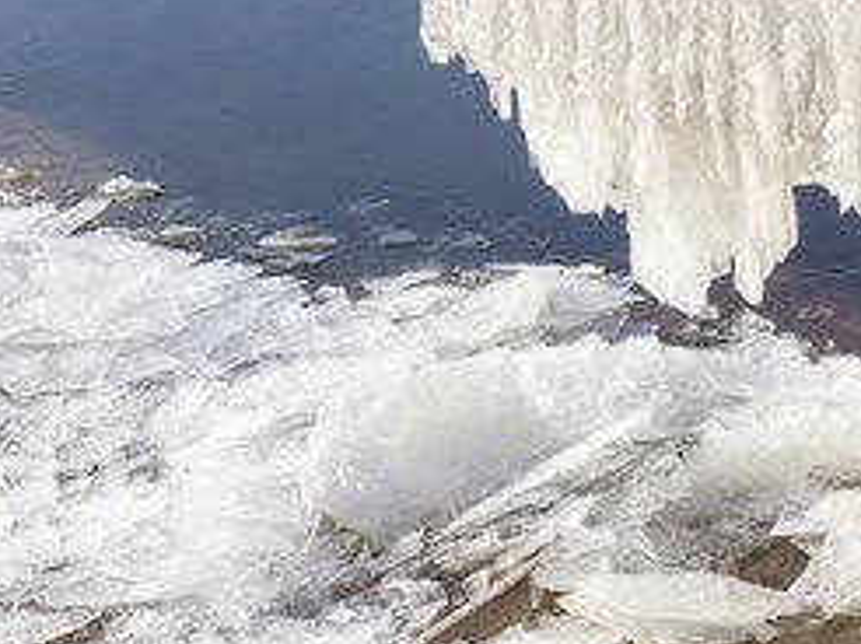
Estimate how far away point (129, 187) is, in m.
8.102
